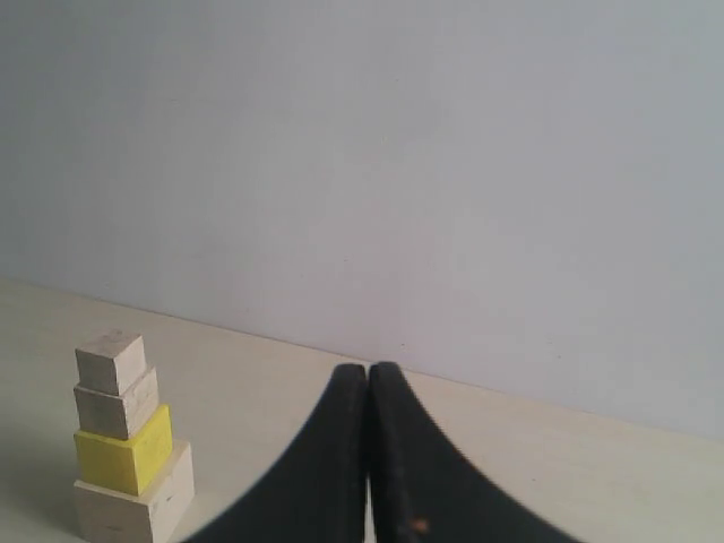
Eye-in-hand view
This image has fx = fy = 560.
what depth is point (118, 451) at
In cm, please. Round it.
50 cm

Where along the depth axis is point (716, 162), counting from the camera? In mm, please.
590 mm

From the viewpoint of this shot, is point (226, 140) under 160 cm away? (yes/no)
yes

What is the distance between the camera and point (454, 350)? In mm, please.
783 mm

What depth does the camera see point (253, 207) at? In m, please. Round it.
0.79 m

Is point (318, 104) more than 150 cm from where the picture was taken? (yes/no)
no

